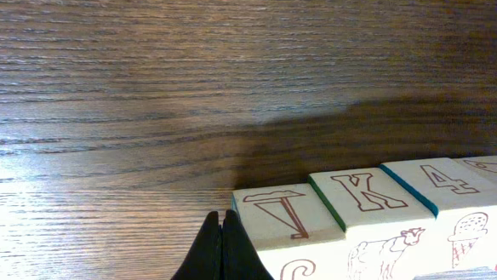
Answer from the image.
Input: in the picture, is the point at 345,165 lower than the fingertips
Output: no
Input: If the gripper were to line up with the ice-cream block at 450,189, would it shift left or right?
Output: right
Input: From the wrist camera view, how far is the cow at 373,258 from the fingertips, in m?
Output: 0.049 metres
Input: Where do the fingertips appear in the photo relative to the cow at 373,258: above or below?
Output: above
